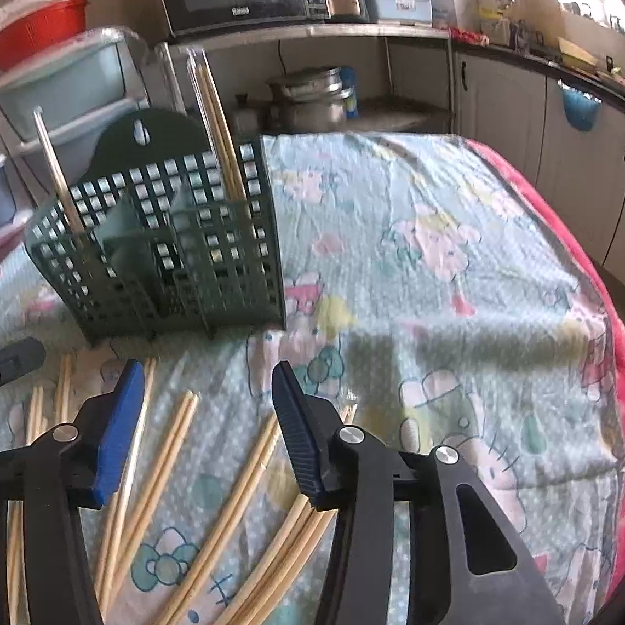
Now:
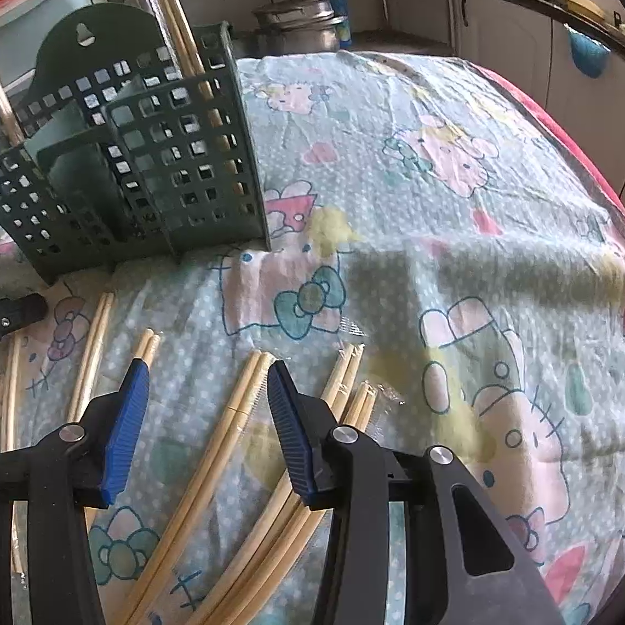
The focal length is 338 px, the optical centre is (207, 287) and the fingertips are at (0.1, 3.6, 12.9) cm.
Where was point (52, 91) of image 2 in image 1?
[106, 175]
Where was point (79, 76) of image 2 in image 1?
[132, 167]
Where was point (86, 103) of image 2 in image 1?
[136, 192]
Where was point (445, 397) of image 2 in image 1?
[416, 443]
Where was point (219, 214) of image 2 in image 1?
[247, 302]
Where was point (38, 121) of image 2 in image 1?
[92, 202]
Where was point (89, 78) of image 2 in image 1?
[141, 170]
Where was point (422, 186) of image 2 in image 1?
[411, 275]
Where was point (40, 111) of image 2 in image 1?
[94, 192]
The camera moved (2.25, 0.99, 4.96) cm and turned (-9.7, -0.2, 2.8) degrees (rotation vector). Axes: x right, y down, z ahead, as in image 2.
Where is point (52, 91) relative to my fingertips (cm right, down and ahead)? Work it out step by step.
Same point in image 1: (106, 175)
Lens distortion: too large to triangulate
Estimated depth ≈ 18.9 cm
Right of the camera ≈ -10.9 cm
Down from the camera ≈ -13.8 cm
From the fingertips = (right, down, depth) - fingertips = (-10.9, -13.8, 18.9) - (0.1, 3.6, 12.9) = (-11.0, -17.4, 6.0) cm
Would the fingertips close on that exact spot? no
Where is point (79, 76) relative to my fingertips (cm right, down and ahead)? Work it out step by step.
Same point in image 1: (132, 167)
Lens distortion: too large to triangulate
Estimated depth ≈ 18.1 cm
Right of the camera ≈ -8.6 cm
Down from the camera ≈ -14.0 cm
From the fingertips = (right, down, depth) - fingertips = (-8.6, -14.0, 18.1) - (0.1, 3.6, 12.9) = (-8.7, -17.6, 5.2) cm
Would the fingertips close on that exact spot? no
